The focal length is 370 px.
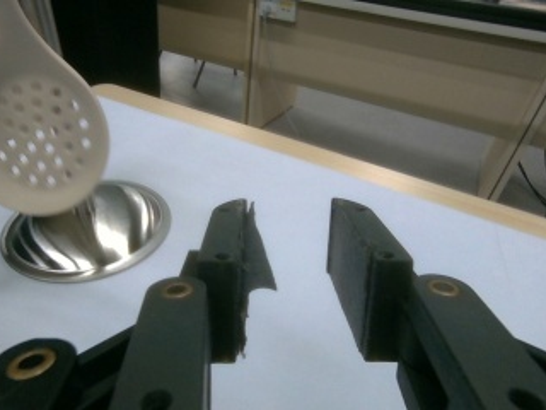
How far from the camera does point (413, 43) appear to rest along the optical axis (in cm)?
138.2

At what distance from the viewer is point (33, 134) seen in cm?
26.4

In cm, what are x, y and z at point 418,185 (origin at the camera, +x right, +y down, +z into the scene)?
(18.7, -2.5, 48.7)

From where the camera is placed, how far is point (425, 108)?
4.844 feet

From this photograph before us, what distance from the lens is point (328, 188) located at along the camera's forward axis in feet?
1.416

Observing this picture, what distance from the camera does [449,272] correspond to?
336mm

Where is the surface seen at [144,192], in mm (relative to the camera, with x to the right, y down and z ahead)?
(-133, -13, 377)

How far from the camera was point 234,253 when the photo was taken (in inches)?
3.05

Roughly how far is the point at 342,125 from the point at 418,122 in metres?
0.516

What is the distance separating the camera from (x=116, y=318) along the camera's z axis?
0.264 metres

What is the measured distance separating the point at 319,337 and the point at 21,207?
24.8 centimetres

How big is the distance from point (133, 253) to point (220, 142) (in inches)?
8.90

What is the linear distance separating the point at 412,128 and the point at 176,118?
1876mm

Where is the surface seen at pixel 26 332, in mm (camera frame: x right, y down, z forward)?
(-170, 88, 246)

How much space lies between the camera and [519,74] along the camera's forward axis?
1.279m

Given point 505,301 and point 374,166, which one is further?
point 374,166

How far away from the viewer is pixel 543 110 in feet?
4.218

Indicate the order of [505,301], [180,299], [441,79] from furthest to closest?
[441,79] → [505,301] → [180,299]

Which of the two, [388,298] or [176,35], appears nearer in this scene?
[388,298]

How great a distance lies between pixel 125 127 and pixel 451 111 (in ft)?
4.289

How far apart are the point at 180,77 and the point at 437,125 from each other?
1625mm

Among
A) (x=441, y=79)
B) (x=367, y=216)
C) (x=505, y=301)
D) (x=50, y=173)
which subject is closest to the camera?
(x=367, y=216)
